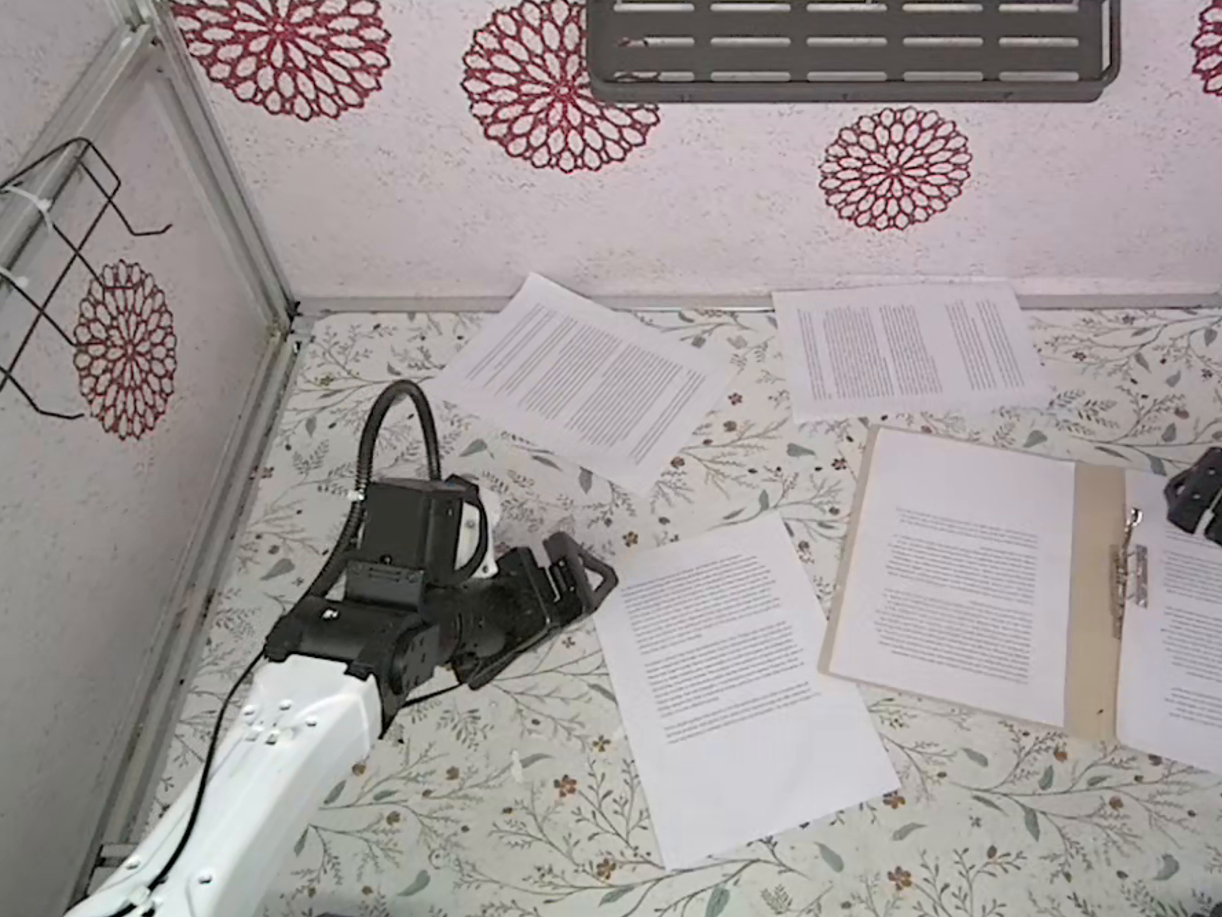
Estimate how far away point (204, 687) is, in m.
0.93
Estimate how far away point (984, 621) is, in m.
0.97
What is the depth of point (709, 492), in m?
1.07
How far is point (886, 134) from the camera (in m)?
1.12
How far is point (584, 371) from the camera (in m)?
1.17
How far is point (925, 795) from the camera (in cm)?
86.9
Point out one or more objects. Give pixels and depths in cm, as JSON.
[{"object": "white printed sheet", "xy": [847, 350], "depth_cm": 119.1}]
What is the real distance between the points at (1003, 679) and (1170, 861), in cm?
19.0
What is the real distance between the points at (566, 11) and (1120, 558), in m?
0.76
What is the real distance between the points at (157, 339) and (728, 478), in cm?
59.2
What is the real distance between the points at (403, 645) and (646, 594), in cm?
41.2
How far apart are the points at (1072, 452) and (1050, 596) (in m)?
0.19
